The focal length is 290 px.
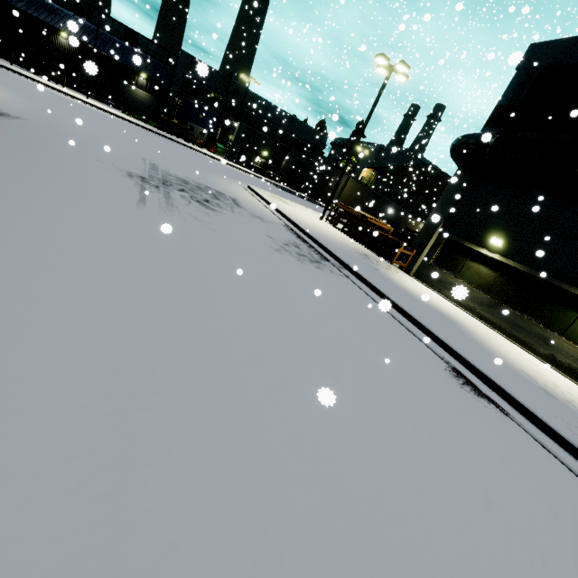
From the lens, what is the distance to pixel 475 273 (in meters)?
13.0

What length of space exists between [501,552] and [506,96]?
1703cm

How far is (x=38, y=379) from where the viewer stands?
2.34 m

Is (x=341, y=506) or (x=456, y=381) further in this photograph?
(x=456, y=381)

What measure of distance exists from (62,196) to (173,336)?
4672 millimetres

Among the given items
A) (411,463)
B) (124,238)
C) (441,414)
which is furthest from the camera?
(124,238)

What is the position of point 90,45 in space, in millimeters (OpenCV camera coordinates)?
(-24201, -29713, 35281)

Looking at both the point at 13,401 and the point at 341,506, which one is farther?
the point at 341,506

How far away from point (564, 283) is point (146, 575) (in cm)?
1384

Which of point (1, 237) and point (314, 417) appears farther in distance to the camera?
point (1, 237)

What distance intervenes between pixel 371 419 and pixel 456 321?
24.9 feet

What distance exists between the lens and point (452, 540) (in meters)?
2.62

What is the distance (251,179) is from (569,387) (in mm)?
29723

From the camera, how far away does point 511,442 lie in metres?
4.65

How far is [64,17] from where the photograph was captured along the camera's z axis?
119ft

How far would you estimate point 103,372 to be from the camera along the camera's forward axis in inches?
104

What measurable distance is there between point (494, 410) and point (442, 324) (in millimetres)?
3359

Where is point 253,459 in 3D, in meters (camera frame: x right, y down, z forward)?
(-0.31, 1.47, 2.50)

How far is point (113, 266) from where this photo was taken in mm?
4285

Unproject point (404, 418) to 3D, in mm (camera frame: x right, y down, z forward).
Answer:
(1589, 1788, 3988)

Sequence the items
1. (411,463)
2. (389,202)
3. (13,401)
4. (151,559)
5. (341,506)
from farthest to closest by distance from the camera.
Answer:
1. (389,202)
2. (411,463)
3. (341,506)
4. (13,401)
5. (151,559)

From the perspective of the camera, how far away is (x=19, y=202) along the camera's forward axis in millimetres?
4855

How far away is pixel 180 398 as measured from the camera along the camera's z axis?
2746 mm
